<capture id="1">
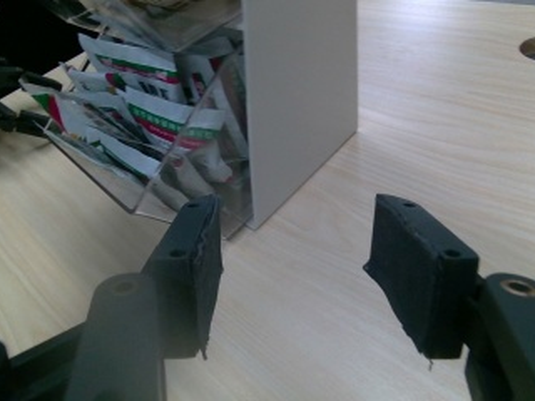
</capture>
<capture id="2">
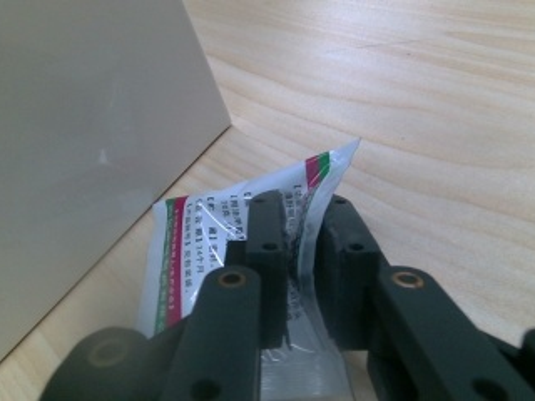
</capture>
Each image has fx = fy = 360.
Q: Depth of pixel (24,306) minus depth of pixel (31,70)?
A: 2.8 cm
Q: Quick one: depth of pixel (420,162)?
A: 12.9 cm
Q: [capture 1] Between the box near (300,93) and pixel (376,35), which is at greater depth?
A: Pixel (376,35)
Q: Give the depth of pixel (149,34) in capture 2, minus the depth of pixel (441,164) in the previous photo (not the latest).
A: -15.4 cm
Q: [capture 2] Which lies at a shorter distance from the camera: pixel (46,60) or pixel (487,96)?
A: Pixel (46,60)
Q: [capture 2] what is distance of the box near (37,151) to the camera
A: 9.9 cm
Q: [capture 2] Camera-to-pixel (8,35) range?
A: 8.3 cm
